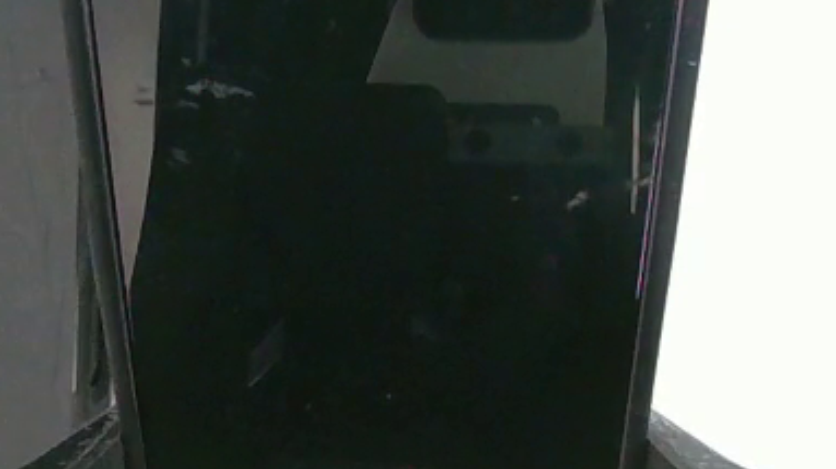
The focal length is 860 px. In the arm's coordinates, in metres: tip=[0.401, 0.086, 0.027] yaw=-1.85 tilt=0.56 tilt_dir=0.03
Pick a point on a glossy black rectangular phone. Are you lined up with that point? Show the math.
Glossy black rectangular phone: pixel (383, 352)
Where the gripper would land: (387, 415)
Offset right in the image ≈ 0.005 m
Offset up in the image ≈ 0.022 m
Image right, in the arm's axes = (cos(yaw), sin(yaw)) = (cos(-1.85), sin(-1.85)) = (-0.276, -0.961)
Image up, in the arm's axes = (-sin(yaw), cos(yaw)) = (0.961, -0.276)
Move = offset right × image right + offset up × image up = 0.005 × (-0.276, -0.961) + 0.022 × (0.961, -0.276) = (0.020, -0.011) m
Target = tip + move = (0.401, 0.086) + (0.020, -0.011) = (0.421, 0.075) m
Distance to move = √(0.020² + (-0.011)²) = 0.023 m
Lined up (within 0.02 m)? 0.023 ≥ 0.02, so no
